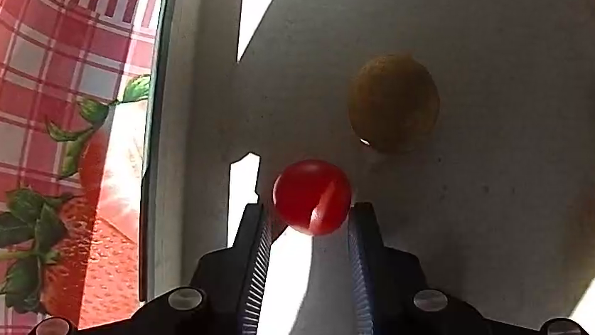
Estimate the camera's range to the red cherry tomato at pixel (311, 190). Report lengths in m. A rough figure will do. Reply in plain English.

That's 0.12 meters.

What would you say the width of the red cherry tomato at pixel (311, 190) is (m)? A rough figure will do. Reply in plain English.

0.02 meters, roughly.

